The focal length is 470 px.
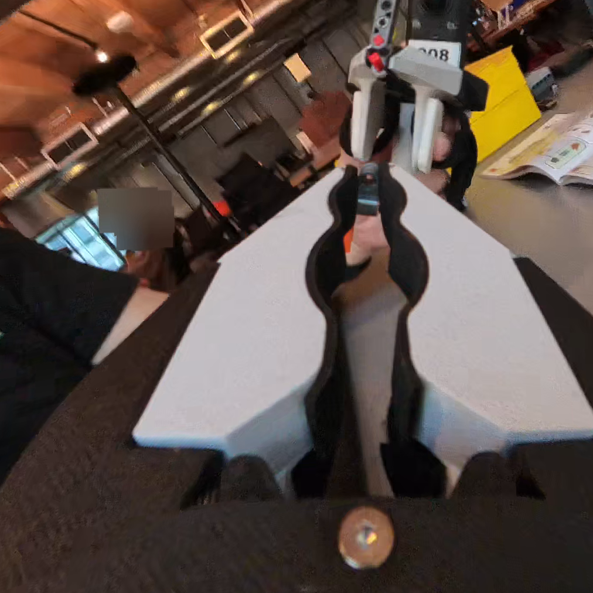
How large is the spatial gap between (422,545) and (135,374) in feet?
0.16

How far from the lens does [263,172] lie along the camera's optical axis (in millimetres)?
2139

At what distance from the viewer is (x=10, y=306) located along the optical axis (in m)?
0.42

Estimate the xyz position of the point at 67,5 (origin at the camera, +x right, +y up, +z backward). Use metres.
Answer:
(-2.314, 3.026, -4.827)

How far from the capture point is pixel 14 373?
389 mm

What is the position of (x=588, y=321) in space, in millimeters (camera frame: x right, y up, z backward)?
(50, -4, -76)

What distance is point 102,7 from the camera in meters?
4.52

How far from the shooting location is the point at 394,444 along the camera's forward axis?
10.31 inches

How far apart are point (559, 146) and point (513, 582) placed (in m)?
0.42

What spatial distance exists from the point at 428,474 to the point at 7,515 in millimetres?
194

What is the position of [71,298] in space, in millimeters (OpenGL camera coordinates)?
(-185, 6, -448)

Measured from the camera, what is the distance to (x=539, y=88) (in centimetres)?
61.8

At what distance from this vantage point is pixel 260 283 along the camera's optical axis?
9.3cm

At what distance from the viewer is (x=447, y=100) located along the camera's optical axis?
0.785 feet

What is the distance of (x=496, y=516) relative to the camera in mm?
54
